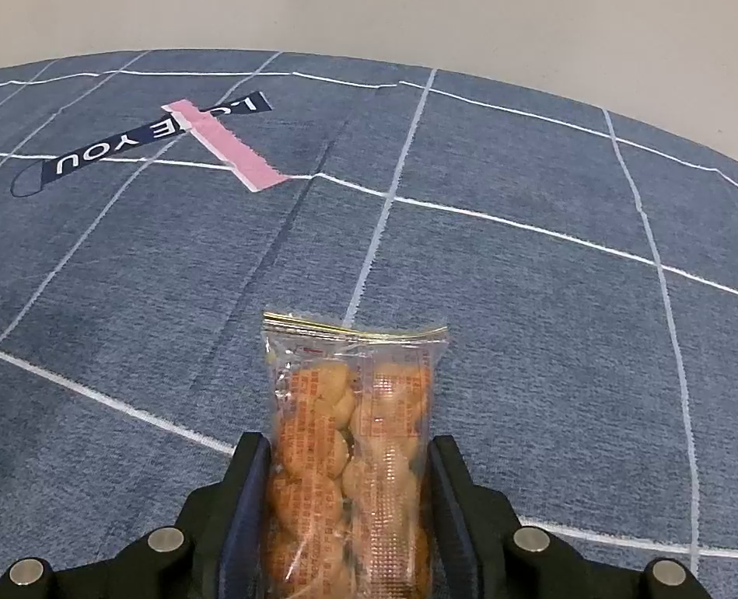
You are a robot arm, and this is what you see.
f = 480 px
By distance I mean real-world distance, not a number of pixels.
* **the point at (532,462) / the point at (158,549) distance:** 0.101 m
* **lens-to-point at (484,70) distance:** 0.308 m
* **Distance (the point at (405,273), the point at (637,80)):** 0.252 m
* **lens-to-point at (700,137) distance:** 0.282 m
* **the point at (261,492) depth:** 0.096 m
